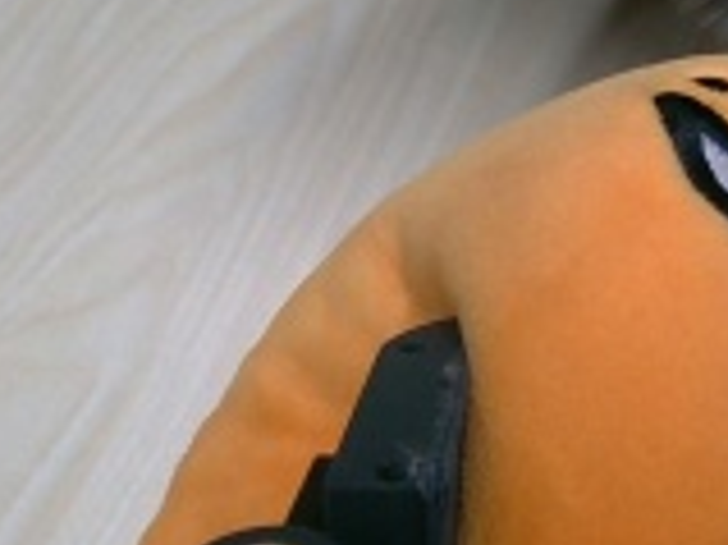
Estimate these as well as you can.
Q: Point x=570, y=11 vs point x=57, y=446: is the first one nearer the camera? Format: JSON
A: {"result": false}
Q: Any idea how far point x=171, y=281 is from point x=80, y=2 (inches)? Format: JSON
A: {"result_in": 4.3}
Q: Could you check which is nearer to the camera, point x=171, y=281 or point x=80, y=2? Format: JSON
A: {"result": "point x=171, y=281"}
